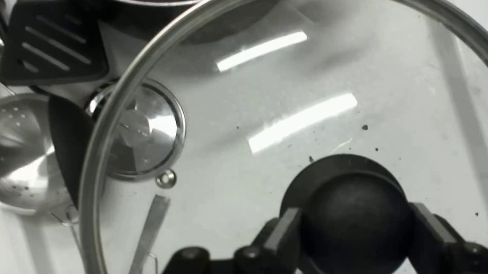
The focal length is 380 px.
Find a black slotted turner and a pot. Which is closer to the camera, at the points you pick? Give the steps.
Black slotted turner: pixel (54, 45), depth ≈ 34.2 cm
Pot: pixel (141, 19), depth ≈ 30.9 cm
Comparison: 30.9 < 34.2
Answer: pot
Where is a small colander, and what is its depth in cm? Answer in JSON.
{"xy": [18, 153], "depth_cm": 34.0}
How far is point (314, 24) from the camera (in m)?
0.386
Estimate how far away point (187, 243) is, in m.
0.372
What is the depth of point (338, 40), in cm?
38.8
